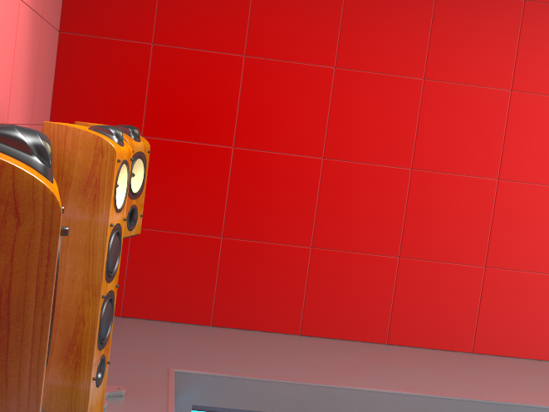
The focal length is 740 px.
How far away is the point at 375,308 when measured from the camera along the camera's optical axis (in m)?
4.21

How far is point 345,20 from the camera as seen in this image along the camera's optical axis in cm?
402

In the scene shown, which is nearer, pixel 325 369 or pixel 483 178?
pixel 325 369

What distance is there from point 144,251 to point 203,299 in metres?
0.42

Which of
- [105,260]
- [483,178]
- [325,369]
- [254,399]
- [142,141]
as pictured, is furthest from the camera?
[483,178]

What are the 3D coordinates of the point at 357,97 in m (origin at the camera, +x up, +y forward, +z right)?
(0.60, 4.07, 0.45)

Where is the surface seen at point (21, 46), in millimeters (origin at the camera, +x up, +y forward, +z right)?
(656, 2956, -1044)

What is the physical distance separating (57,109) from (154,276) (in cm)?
104

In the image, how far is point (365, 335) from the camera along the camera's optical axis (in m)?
4.22

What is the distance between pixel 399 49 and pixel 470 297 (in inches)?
57.3

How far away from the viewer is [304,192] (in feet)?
13.4

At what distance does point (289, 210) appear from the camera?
161 inches

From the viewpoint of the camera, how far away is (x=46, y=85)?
365 cm

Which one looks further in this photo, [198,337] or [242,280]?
[242,280]

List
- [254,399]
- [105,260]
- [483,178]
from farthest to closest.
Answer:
[483,178], [254,399], [105,260]

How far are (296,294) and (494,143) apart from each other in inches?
54.7

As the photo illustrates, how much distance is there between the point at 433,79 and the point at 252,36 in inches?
40.5

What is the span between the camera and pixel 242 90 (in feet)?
13.1

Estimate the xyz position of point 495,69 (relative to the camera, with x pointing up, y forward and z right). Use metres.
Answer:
(0.76, 4.16, 1.22)

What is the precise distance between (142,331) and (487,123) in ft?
7.25

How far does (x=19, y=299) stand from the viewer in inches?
27.6

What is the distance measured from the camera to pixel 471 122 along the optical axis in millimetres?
4175

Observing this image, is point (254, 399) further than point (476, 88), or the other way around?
point (476, 88)
